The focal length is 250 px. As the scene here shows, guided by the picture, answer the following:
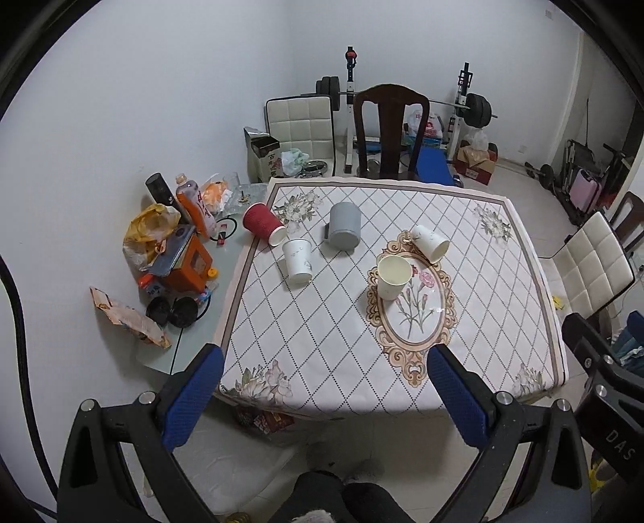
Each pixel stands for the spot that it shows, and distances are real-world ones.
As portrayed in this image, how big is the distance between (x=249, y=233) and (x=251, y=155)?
27.69 inches

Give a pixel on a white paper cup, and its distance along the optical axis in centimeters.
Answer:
(431, 242), 56.2 centimeters

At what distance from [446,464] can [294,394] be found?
3.229 ft

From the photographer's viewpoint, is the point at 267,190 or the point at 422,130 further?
the point at 422,130

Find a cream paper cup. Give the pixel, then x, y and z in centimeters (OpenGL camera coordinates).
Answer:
[393, 278], at (14.1, -1.2, -49.0)

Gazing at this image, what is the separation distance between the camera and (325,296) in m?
0.57

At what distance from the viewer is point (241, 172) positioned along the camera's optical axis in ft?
3.72

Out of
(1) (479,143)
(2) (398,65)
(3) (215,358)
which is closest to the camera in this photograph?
(3) (215,358)

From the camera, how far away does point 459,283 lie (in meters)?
0.56

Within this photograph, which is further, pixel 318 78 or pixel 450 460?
pixel 318 78

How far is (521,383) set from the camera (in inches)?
15.50

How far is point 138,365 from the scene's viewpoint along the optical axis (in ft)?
1.72

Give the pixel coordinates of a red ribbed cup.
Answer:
(264,223)

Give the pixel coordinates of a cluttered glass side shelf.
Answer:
[193, 334]

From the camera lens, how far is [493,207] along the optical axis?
710 millimetres

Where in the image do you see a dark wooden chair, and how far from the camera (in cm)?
(393, 133), 117.1 cm

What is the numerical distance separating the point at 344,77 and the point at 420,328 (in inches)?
88.48

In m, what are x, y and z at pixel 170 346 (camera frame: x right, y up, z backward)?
(-0.391, -0.190, -0.521)

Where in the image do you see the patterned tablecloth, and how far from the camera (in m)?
(322, 330), 0.524 m

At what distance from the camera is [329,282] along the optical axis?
0.59 meters

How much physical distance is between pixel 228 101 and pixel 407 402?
1.26m

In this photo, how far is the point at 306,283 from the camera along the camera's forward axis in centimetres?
59.5

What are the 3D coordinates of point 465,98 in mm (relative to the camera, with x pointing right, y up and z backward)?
(1238, 1521, -1485)
